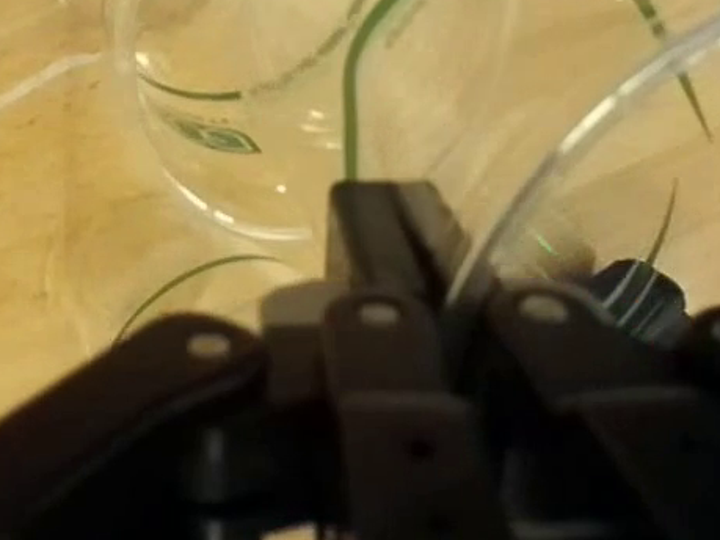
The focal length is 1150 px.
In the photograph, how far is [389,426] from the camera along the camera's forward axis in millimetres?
100

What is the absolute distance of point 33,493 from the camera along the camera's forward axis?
0.094 m

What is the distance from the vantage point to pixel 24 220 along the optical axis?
340mm

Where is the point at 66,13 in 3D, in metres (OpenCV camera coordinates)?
(-0.085, -0.074, 0.322)

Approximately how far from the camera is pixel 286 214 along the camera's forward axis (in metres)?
0.367

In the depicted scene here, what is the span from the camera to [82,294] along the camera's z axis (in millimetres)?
358

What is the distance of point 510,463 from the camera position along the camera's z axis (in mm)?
124

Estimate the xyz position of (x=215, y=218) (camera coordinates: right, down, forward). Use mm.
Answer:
(-46, -16, 363)

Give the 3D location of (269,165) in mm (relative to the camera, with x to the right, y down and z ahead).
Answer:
(-29, -33, 358)

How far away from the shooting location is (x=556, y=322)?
5.10 inches

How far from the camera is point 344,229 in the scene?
15.3 centimetres

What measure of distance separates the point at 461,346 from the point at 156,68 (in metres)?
0.227

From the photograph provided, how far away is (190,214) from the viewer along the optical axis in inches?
14.24

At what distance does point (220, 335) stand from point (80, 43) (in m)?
0.231
